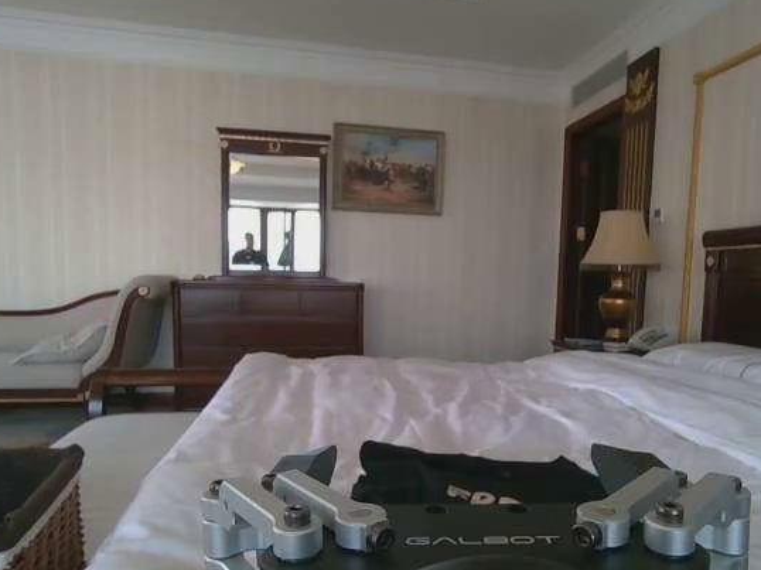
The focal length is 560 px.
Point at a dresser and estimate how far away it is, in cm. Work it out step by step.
Position in the image: (229, 317)
Opposite edges: (174, 323), (361, 323)
Size in pixels = 361 - 174 = 187 px
Physical size ~ 110.6 cm
Depth = focal length * physical size / size in pixels = 560 * 110.6 / 187 = 331.2 cm
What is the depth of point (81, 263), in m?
3.563
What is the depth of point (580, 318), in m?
4.185
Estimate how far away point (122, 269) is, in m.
3.623
